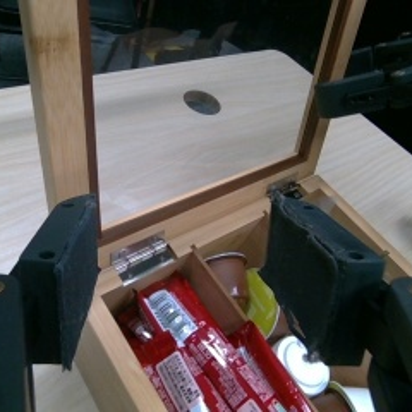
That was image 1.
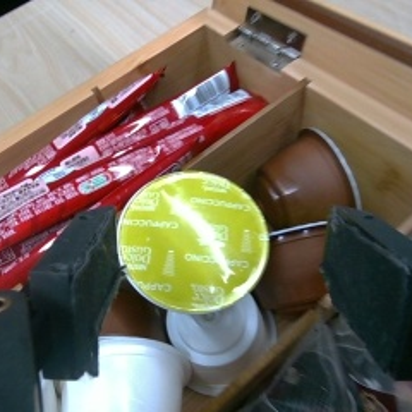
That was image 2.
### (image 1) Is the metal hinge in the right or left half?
left

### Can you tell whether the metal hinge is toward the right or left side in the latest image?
right

